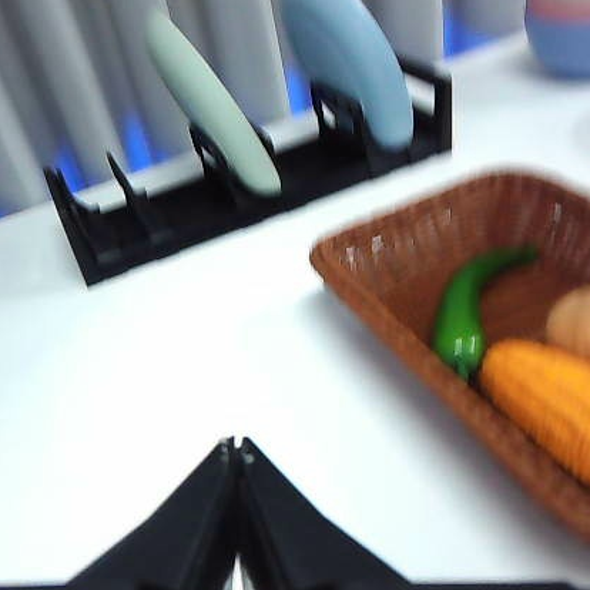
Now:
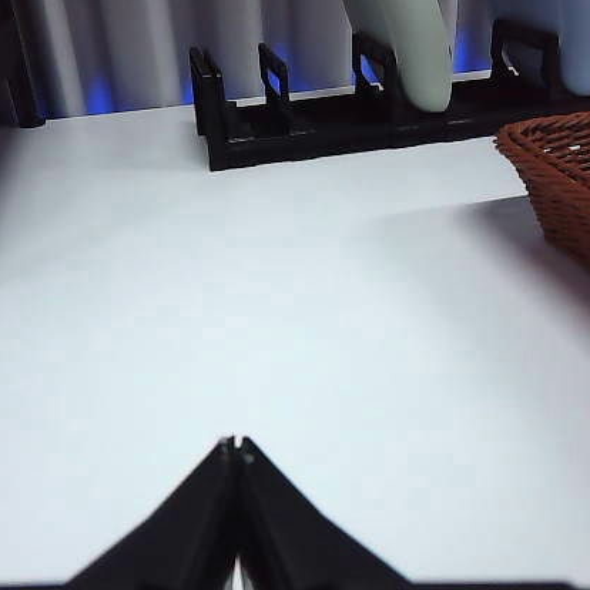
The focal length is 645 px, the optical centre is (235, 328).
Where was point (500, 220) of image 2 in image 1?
[333, 308]
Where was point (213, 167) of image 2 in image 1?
[88, 281]
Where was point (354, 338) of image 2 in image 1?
hidden
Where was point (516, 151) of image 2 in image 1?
[324, 270]
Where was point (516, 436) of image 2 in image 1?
hidden
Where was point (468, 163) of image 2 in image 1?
[307, 236]
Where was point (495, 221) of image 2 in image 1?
[329, 310]
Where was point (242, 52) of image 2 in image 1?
[96, 140]
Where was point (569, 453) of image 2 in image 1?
[385, 549]
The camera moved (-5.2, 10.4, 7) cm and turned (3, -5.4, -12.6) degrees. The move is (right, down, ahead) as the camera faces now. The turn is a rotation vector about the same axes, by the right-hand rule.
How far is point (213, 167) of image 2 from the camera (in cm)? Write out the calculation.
In image 1: (88, 281)
Lens distortion: small
With the camera's turn undone = (88, 281) rotated by (-3, 5.4, 12.6) degrees = (160, 291)
Disparity in y = 291 − 167 = 124 px
Pixels from centre = 291 − 328 = -37 px
Depth = (focal length × move down − pixels from centre × move ahead) / disparity = (645 × 10.4 − (-37) × 7) / 124 = (6708 − (-259)) / 124 = 6967 / 124 = 56.2 cm
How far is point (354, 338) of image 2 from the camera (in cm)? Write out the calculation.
In image 1: hidden, so can't triangulate
Depth by eye ≈ 34.0 cm
